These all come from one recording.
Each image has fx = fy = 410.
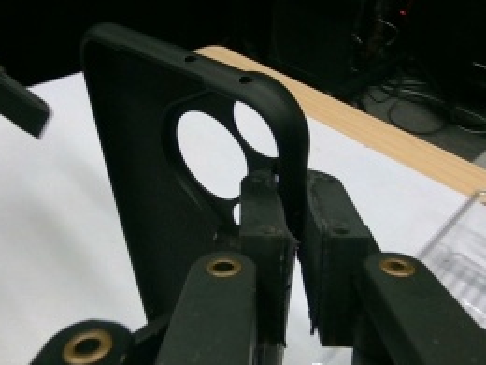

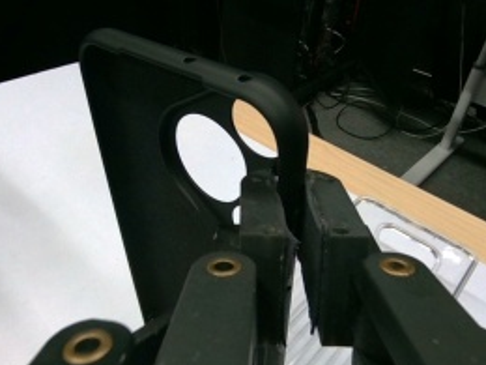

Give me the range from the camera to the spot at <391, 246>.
0.32 metres
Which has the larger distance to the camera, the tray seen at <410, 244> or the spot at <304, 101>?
the spot at <304, 101>
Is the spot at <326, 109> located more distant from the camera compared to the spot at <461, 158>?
yes
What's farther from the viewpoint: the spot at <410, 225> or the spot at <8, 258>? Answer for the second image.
the spot at <8, 258>
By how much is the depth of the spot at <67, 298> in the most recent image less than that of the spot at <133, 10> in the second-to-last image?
1.09 metres
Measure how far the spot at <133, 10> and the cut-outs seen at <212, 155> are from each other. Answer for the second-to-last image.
1.17 metres
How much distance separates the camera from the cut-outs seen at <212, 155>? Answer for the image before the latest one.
0.47 metres
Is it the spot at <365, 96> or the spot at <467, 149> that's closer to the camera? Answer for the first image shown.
the spot at <467, 149>
